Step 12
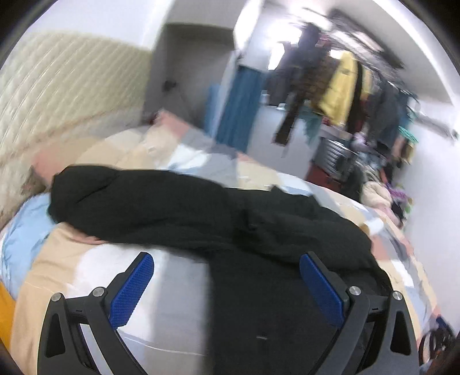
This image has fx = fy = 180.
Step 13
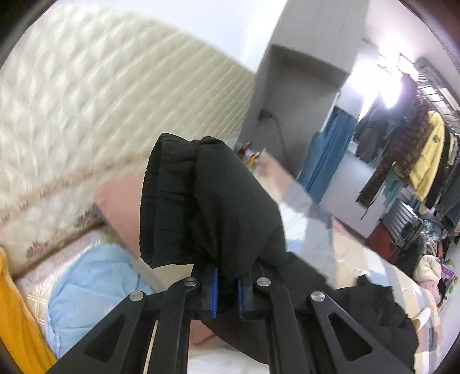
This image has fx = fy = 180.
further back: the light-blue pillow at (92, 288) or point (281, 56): Point (281, 56).
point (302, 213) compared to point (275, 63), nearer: Point (302, 213).
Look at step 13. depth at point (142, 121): 34 centimeters.
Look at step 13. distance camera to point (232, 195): 10 centimeters.
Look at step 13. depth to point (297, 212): 69 centimeters.
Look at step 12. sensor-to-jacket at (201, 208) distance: 38 centimeters.
